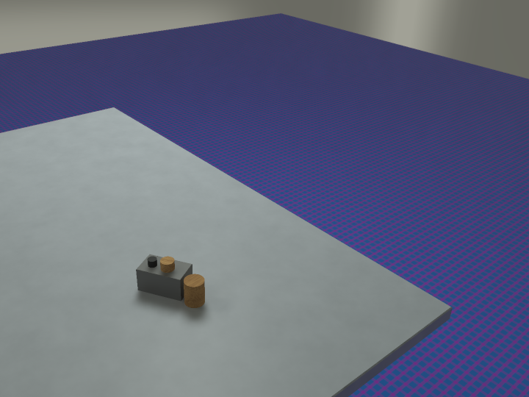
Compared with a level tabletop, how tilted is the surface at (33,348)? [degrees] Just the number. 0
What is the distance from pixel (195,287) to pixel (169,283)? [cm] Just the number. 5
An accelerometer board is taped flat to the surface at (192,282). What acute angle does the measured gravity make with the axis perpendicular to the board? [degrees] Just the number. 1
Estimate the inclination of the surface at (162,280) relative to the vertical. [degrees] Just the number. 1
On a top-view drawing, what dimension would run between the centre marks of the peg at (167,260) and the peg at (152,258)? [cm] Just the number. 3
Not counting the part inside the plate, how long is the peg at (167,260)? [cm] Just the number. 2
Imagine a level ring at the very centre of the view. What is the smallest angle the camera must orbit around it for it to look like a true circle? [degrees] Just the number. 60
